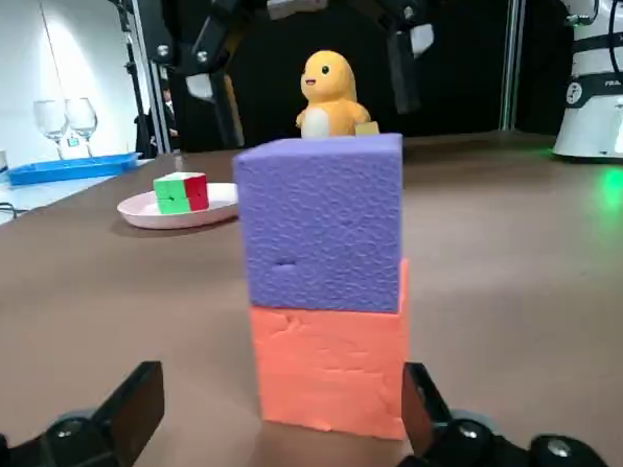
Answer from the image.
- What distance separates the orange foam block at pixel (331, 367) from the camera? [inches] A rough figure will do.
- Approx. 7 inches
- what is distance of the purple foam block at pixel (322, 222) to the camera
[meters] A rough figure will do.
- Approx. 0.15 meters
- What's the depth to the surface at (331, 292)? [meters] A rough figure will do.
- Approx. 0.16 meters
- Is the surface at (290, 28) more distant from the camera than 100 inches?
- No
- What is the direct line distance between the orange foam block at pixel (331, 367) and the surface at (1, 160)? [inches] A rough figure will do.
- Approx. 42 inches
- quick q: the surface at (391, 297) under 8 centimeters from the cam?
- No
